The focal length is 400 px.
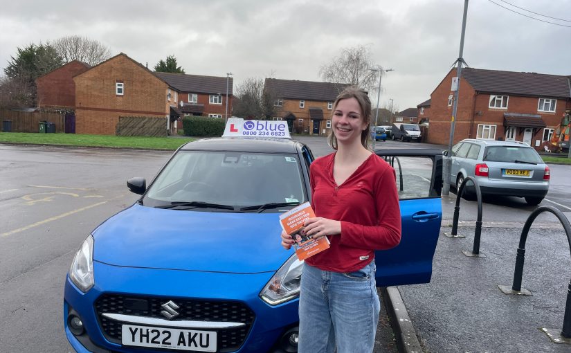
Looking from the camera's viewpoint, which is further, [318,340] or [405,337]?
[405,337]

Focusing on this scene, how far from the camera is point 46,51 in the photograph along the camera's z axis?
5928 centimetres

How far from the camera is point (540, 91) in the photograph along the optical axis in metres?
44.0

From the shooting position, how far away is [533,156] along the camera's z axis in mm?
10148

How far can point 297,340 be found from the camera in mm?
2406

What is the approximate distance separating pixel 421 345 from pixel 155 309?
212cm

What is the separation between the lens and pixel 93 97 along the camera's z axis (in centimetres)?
3872

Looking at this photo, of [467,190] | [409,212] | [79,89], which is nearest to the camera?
[409,212]

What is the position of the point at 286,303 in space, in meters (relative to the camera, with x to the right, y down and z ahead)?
(0.00, 0.79, 2.49)

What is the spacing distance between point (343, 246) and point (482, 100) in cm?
4686

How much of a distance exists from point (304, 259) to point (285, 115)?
60.9 m

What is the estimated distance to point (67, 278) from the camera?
2.82 metres

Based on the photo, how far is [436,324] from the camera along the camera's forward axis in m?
3.59

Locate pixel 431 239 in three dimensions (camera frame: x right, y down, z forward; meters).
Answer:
(1.27, 0.55, 3.48)

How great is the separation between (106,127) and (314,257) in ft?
137

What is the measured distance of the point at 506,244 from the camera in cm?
626

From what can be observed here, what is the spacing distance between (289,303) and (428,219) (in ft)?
5.21

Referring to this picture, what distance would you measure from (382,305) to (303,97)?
201 feet

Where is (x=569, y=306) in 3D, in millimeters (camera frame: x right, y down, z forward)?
(2339, 1073, 3281)

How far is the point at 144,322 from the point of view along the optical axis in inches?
94.3

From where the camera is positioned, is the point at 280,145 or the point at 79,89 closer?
the point at 280,145

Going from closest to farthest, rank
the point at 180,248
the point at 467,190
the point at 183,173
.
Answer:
1. the point at 180,248
2. the point at 183,173
3. the point at 467,190

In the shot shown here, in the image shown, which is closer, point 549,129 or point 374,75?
point 549,129
